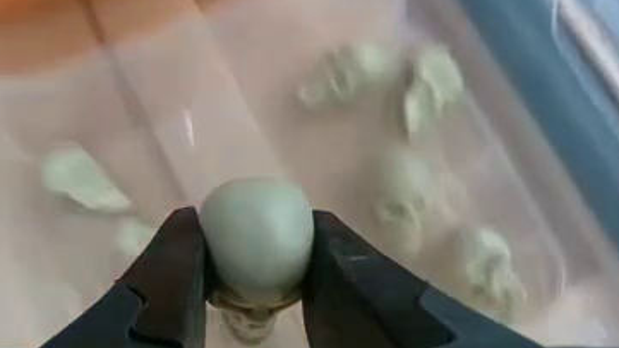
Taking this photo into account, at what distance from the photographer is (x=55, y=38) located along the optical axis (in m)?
0.208

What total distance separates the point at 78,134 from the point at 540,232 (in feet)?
0.566

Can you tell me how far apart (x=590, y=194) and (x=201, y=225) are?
0.167 meters

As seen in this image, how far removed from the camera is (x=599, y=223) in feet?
0.716

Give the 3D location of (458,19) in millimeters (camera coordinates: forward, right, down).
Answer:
(230, 58, -61)

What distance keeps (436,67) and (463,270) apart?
0.226ft

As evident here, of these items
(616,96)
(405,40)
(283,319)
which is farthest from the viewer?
(405,40)

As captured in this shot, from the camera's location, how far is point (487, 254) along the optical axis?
0.621 feet

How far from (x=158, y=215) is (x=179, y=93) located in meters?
0.048

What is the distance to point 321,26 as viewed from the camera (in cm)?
22.5

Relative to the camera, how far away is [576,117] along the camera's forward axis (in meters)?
0.197

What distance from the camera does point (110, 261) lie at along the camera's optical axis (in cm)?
19.1

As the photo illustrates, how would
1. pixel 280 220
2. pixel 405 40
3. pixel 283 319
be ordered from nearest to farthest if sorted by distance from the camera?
pixel 280 220 < pixel 283 319 < pixel 405 40

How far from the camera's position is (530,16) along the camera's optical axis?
0.614 feet

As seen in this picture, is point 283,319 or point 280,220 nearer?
point 280,220

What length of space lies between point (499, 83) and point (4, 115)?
7.49 inches

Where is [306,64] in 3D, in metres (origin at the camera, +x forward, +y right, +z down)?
(0.219, -0.002, -0.043)

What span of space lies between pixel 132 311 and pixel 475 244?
145 millimetres

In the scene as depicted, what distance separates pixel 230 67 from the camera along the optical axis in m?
0.215

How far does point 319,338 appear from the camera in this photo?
0.308 ft

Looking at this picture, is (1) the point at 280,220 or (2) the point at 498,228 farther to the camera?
(2) the point at 498,228

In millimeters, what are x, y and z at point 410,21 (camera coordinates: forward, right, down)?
(230, 39, -61)

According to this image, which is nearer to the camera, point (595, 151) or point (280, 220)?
point (280, 220)
